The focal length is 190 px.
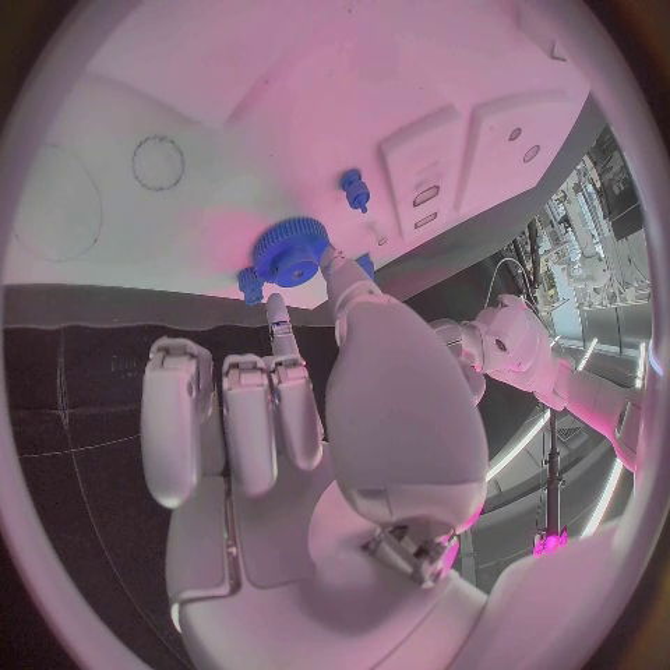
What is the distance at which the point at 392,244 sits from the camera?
8.06 inches

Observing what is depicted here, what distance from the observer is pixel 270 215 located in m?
0.105

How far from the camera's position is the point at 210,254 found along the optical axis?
109 millimetres

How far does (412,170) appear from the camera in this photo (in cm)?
9.7

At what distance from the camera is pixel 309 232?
11.7 centimetres

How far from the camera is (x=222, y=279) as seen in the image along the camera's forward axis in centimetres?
14.1

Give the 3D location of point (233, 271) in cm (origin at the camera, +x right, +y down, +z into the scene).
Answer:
(-7.7, -4.1, 13.8)

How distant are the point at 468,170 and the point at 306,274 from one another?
0.151m

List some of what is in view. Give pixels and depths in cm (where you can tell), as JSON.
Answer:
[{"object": "gear", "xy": [289, 251], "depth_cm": 12.2}, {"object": "board", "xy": [210, 84]}]

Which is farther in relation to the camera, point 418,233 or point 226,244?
point 418,233

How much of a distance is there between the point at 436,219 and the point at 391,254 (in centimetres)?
7.5

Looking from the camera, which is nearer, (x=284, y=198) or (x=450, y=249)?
(x=284, y=198)

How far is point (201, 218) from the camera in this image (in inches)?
3.23

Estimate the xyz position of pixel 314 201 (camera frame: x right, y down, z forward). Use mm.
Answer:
(-9, -69, 109)

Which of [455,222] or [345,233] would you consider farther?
[455,222]

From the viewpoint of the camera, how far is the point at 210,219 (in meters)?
0.086

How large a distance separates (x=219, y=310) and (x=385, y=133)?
0.670 feet

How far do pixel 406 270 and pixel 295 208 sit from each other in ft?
0.863
